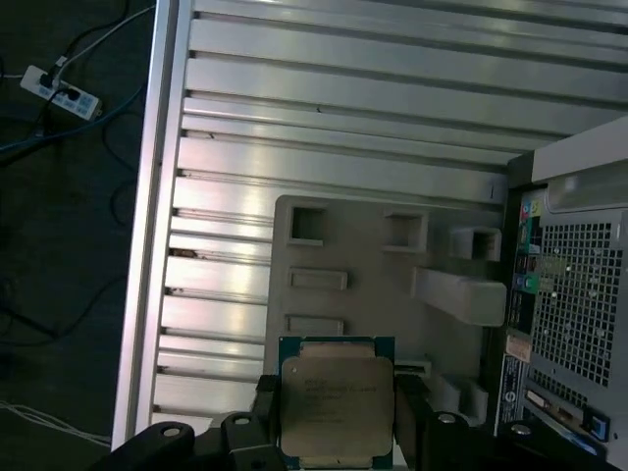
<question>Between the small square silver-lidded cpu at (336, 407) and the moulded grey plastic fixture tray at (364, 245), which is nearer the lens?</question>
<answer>The small square silver-lidded cpu is nearer the lens.</answer>
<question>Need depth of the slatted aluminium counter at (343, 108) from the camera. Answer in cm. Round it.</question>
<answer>It's about 39 cm away.</answer>
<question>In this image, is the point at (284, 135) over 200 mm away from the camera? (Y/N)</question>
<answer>Y</answer>
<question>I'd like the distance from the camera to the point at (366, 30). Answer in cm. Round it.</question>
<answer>Close to 39 cm.</answer>
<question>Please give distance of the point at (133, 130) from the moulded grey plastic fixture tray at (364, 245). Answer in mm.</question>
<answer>1023 mm</answer>
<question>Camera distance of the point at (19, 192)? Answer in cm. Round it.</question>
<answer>114 cm.</answer>
